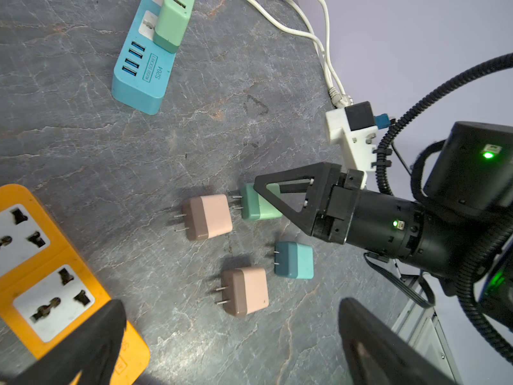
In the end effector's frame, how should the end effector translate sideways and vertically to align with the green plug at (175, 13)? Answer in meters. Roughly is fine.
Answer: Left by 0.04 meters and up by 0.13 meters
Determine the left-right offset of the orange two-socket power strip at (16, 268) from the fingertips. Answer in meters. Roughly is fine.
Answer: Left by 0.14 meters
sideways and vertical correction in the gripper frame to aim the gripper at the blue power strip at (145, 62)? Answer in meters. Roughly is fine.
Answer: Left by 0.08 meters and up by 0.10 meters
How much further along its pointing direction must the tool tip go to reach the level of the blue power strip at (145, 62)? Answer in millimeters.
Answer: 191 millimeters
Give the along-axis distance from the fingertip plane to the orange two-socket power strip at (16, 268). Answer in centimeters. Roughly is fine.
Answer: 5 centimeters
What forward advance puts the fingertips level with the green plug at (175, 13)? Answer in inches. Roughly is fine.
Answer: 7 inches
